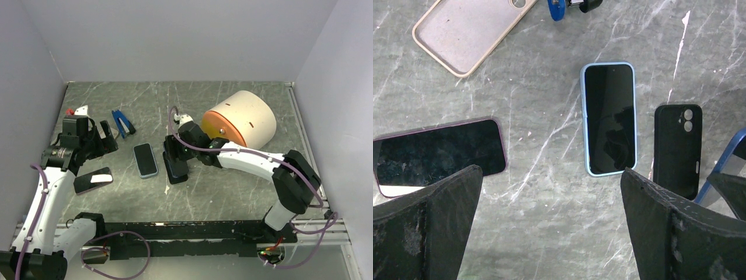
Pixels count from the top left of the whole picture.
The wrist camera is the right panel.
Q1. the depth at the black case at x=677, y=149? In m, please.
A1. 0.383 m.

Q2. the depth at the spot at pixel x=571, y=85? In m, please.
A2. 0.335 m.

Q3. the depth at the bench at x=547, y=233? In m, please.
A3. 0.354 m.

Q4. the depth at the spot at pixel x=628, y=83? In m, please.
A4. 0.342 m.

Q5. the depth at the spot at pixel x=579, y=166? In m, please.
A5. 0.352 m.

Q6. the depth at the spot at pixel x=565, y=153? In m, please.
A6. 0.345 m.

